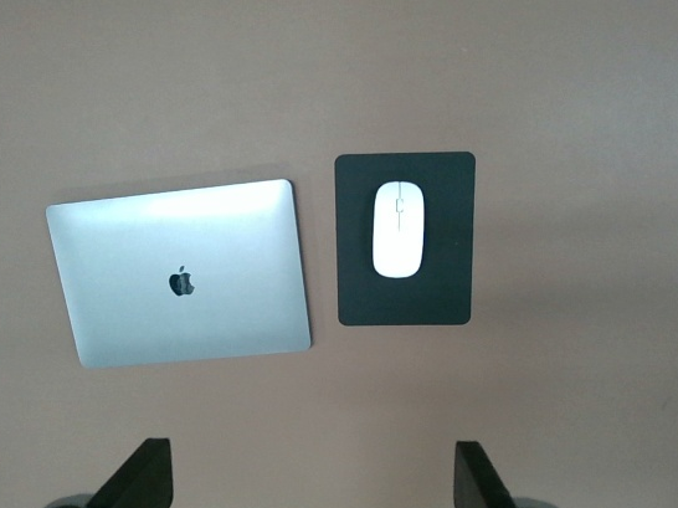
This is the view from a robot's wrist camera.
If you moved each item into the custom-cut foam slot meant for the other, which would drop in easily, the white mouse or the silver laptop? the white mouse
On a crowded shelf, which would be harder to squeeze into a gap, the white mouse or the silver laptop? the silver laptop
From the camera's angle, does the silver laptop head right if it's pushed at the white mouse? yes
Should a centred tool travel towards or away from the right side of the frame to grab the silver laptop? away from
